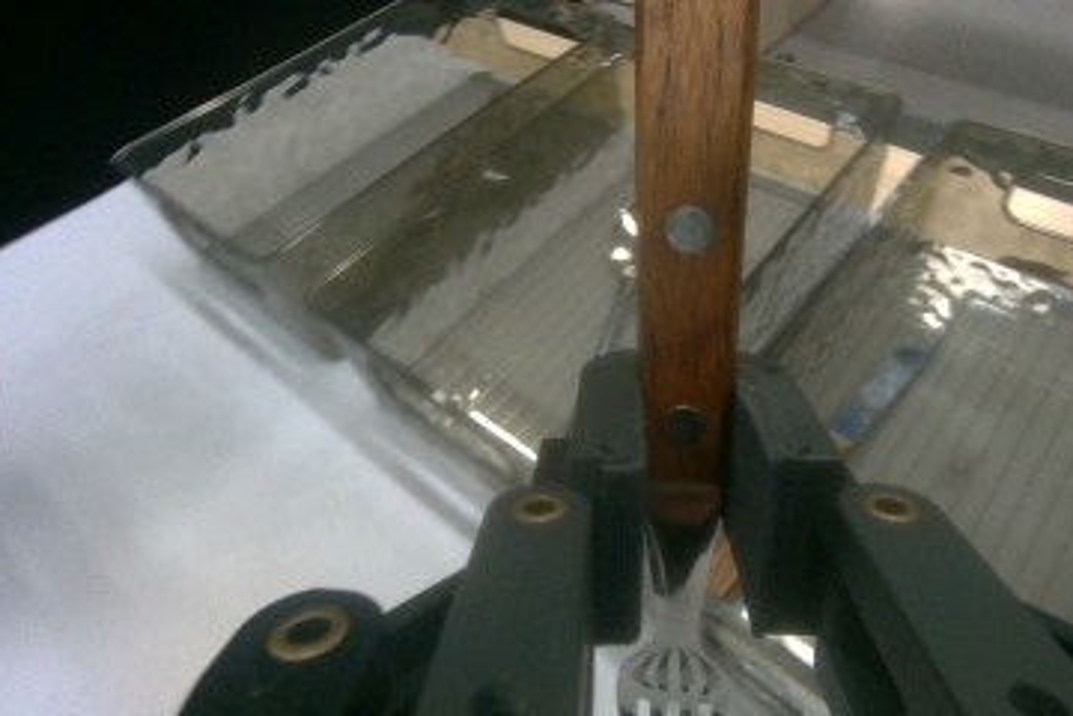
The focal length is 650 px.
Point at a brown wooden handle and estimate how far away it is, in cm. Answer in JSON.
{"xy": [695, 34], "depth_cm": 7.8}
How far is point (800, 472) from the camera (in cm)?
7.4
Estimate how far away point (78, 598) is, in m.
0.278
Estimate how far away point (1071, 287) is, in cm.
32.8
